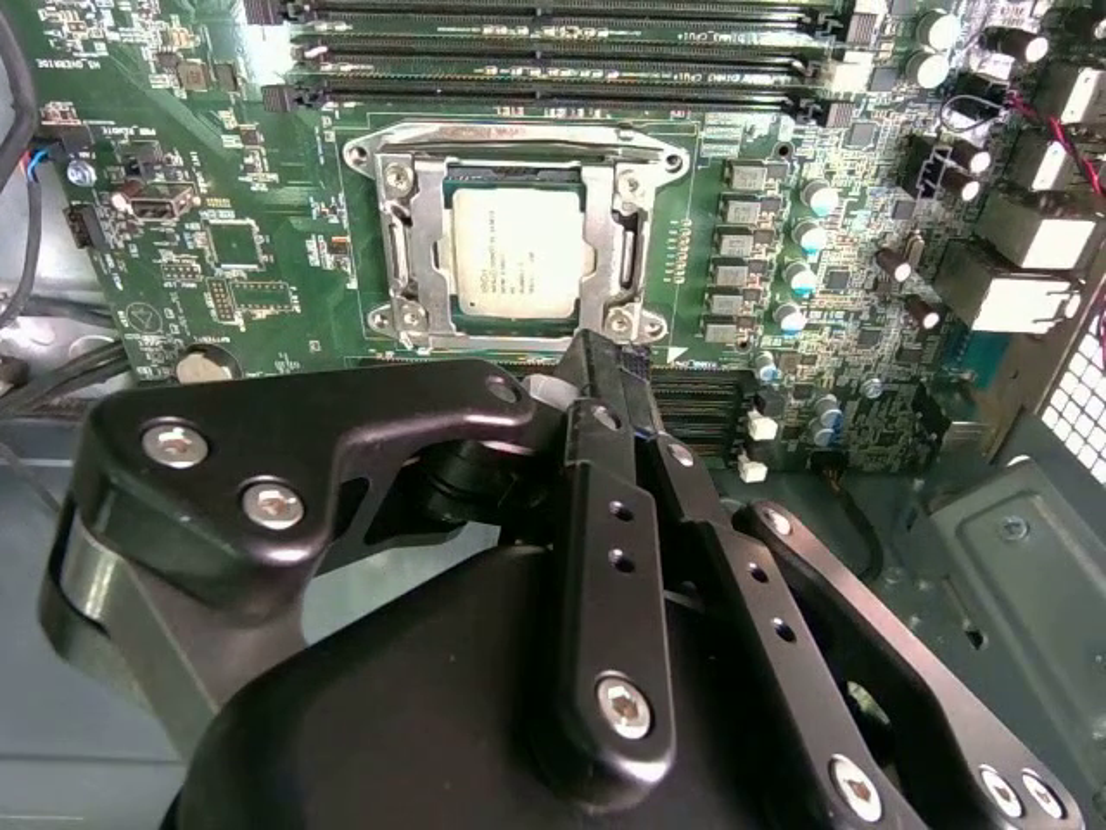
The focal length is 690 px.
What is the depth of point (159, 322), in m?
0.240
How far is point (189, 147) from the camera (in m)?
0.205
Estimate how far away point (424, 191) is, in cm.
20.3
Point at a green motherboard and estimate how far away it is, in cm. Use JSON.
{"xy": [329, 182], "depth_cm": 21.0}
